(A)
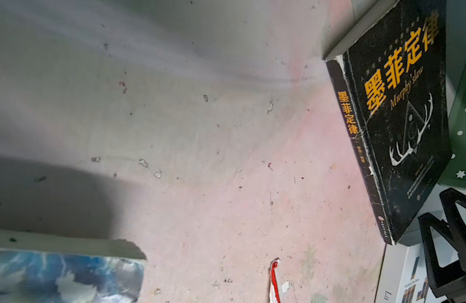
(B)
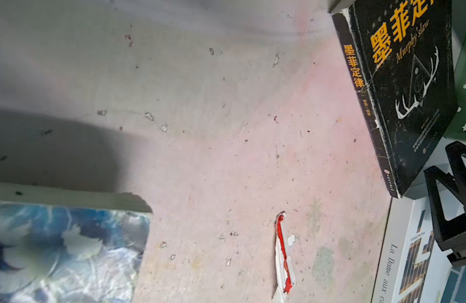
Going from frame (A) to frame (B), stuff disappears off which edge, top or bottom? top
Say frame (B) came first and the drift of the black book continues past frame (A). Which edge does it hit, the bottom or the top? the bottom
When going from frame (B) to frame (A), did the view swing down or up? up
